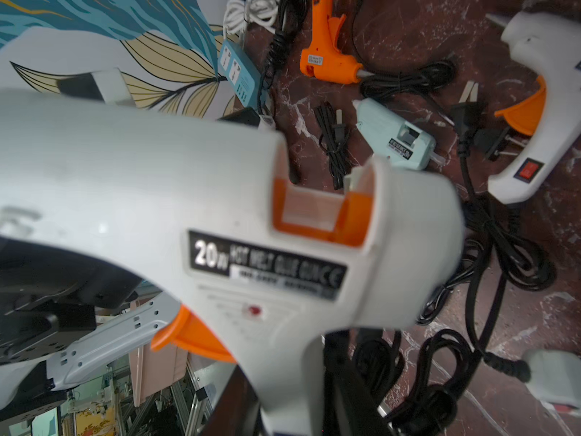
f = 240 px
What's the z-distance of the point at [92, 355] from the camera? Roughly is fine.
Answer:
Around 36 centimetres.
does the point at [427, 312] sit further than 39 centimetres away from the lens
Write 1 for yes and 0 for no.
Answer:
0
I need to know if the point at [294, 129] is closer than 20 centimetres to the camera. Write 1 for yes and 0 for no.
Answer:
0
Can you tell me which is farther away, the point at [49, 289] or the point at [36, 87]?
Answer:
The point at [36, 87].
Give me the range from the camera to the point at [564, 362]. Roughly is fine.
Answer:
Around 17 centimetres.
